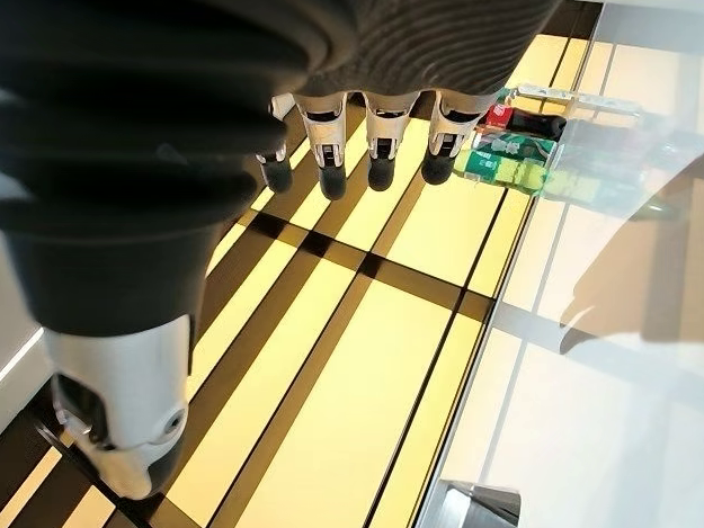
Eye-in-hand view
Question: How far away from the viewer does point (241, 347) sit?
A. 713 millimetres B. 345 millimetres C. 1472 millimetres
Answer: A

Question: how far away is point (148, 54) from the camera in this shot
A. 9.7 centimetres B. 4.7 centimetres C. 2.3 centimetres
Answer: B

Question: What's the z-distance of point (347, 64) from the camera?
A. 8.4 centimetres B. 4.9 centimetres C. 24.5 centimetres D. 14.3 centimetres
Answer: A

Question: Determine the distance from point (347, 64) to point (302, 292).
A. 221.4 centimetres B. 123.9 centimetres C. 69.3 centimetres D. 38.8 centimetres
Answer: C

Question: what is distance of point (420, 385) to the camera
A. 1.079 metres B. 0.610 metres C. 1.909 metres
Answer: B

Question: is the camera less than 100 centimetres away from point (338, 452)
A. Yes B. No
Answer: A

